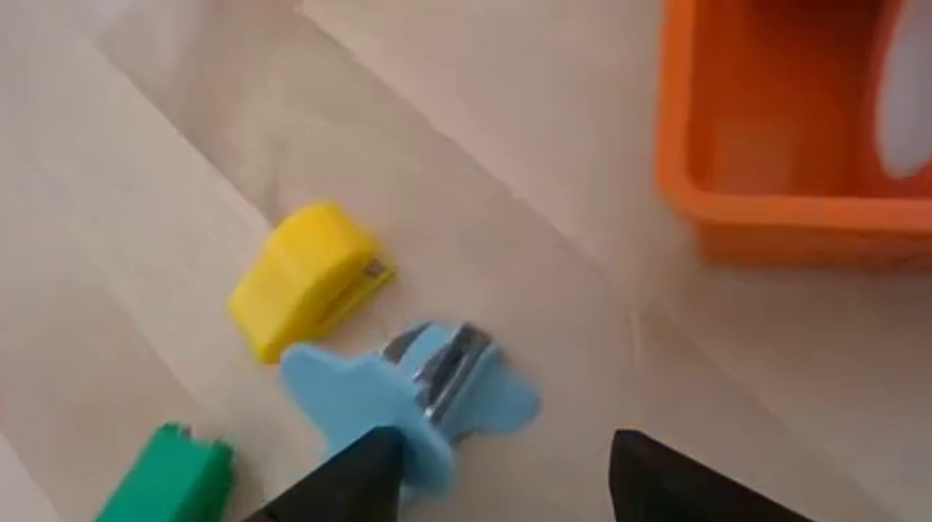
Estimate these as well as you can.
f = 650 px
The physical width of the small yellow stapler at <309, 282> comes out to 2.6 cm.
The photo places the small yellow stapler at <309, 282> at a depth of 14.1 cm.
The segment joining the small yellow stapler at <309, 282> and the small green stapler at <159, 505> has a length of 5.6 cm.
